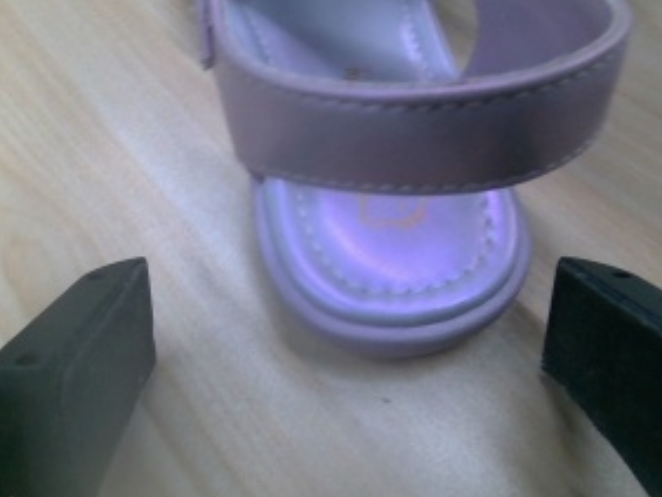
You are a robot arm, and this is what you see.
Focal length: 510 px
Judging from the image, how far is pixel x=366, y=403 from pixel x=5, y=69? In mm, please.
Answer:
Roughly 139 millimeters.
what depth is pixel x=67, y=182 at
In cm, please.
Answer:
12.5 centimeters or so.
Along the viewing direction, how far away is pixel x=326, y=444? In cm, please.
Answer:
Pixel x=326, y=444 sits about 9.5 centimeters away.
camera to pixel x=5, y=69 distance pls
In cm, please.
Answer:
Maybe 14.5 centimeters.
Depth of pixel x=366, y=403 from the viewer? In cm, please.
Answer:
9.9 centimeters, roughly.
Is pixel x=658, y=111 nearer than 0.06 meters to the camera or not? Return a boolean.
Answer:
false
